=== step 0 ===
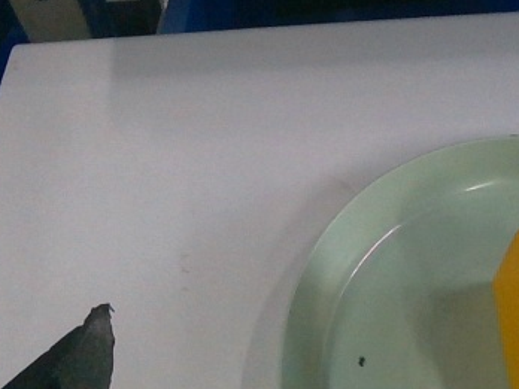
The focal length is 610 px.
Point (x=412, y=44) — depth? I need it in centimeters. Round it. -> 30
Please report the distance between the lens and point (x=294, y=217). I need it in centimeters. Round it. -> 24
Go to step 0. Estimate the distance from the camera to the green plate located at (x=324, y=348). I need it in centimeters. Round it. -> 20
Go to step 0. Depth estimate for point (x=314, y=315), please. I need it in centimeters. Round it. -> 21
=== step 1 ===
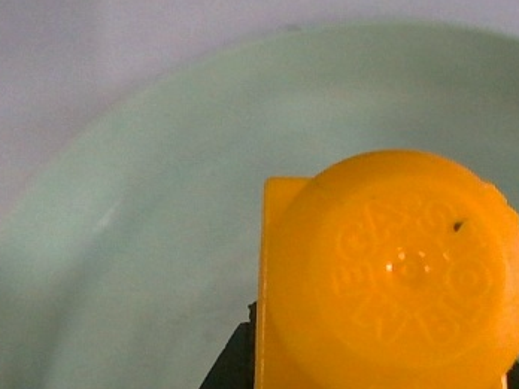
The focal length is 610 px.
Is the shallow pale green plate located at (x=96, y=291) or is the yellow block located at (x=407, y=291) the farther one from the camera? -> shallow pale green plate
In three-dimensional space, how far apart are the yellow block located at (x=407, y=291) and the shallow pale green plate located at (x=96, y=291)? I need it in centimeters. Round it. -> 10
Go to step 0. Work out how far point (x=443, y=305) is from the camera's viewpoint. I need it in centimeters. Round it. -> 21
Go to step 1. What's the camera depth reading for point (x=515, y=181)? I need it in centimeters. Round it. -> 14
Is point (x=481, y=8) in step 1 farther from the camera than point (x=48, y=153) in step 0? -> No
